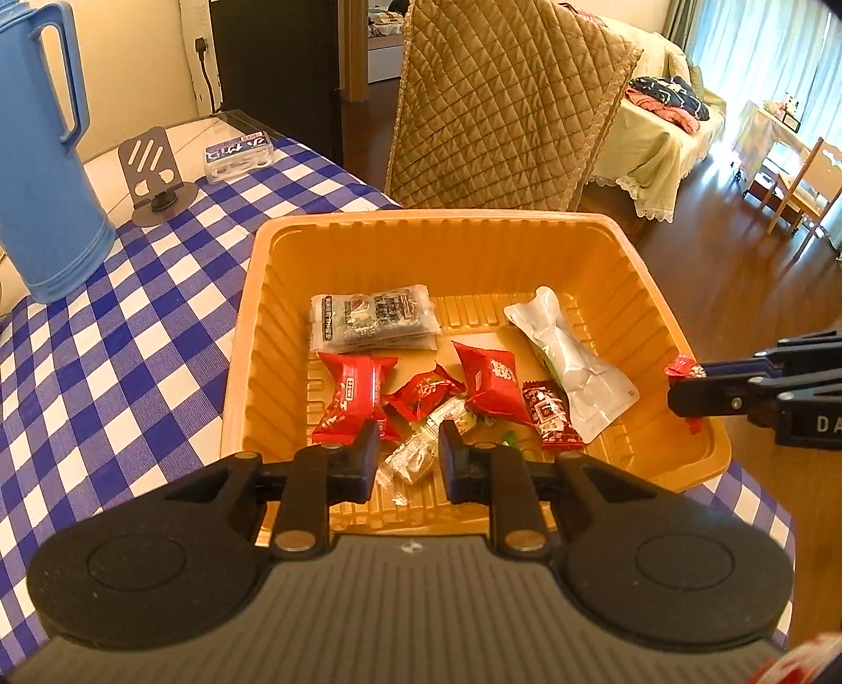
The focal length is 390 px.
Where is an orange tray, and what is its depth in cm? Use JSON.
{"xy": [678, 336], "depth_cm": 21.6}
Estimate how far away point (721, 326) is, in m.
1.37
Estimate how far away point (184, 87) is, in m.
0.78
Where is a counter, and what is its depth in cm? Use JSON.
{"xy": [131, 358], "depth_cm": 25.5}
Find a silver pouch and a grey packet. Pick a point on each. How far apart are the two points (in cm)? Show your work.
Silver pouch: pixel (569, 363), depth ≈ 25.1 cm
Grey packet: pixel (373, 318), depth ≈ 26.1 cm
Difference across the image ≈ 13.6 cm
Depth difference = 26.1 − 25.1 = 1.0 cm
Distance = √(difference across the image² + depth difference²) = √(13.6² + 1.0²) = 13.6 cm
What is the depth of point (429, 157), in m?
0.76
